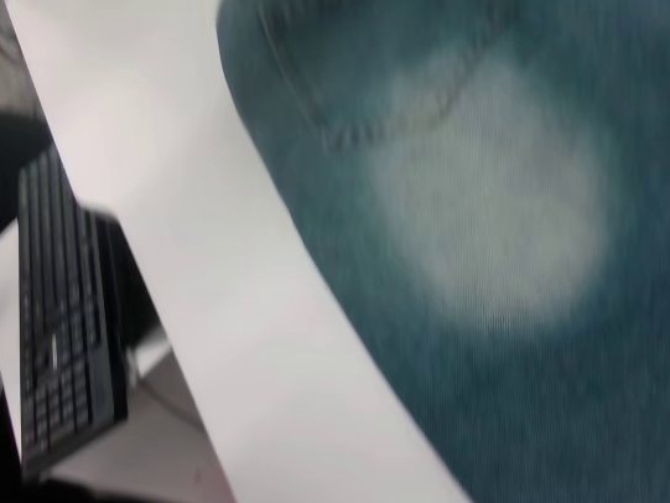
How far does the camera sit from the point at (586,240)? Give it in centimeters. Number only.
Answer:
30.1
Can you tell how far the point at (377,219) is from the camera? Give it in centimeters. Number only.
Answer:
36.7
Tell me which of the point at (305,136) and the point at (73,25) is more distant from the lens.
Answer:
point at (73,25)
the depth at the point at (207,161)? Give it in centimeters. Number only.
Answer:
46.8
Distance of the point at (264,37) from camera < 90 cm?
Answer:
yes
